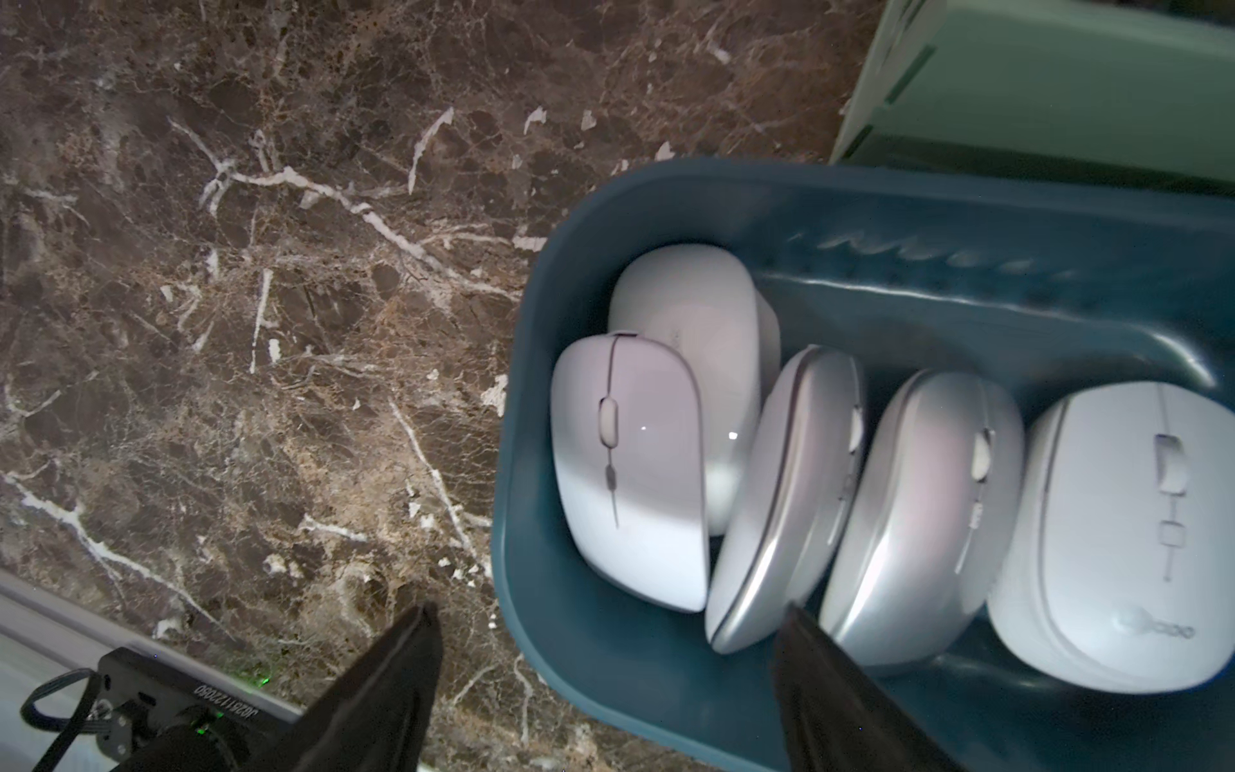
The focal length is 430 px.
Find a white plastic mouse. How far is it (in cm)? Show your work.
Position in the image: (923, 548)
Edge pixels: (886, 667), (977, 376)
Span in the image = √((977 - 886)² + (667 - 376)²) = 305 px
True span ≈ 10.0 cm
Distance from the camera = focal length × true span / span in the image = 430 × 10.0 / 305 = 14.1 cm
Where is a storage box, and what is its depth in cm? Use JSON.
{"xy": [1052, 287], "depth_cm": 14.7}
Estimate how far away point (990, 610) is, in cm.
15.7
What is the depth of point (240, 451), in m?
0.250
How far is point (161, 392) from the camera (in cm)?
26.0
